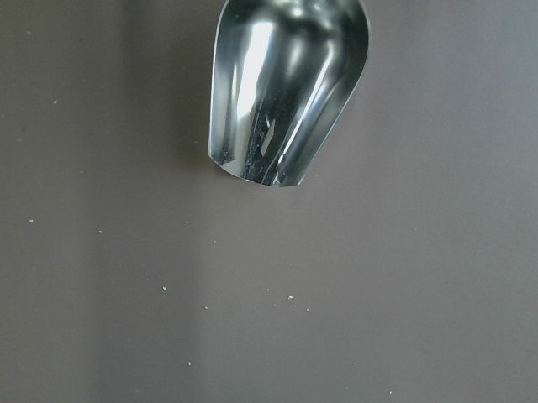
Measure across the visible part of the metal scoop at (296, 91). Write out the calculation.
Actual size ≈ 9.4 cm
Endpoints: (211, 87), (352, 95)
Size in pixels = sqrt((352 - 211)^2 + (95 - 87)^2) = 141 px
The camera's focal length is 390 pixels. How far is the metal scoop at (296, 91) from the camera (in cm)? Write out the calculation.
Depth = focal length * actual size / size in pixels = 390 * 9.4 / 141 = 26.0 cm
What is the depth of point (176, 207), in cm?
30.6
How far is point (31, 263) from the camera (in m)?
0.32
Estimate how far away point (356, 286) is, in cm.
31.4
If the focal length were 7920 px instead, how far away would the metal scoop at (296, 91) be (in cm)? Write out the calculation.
Depth = focal length * actual size / size in pixels = 7920 * 9.4 / 141 = 528.0 cm
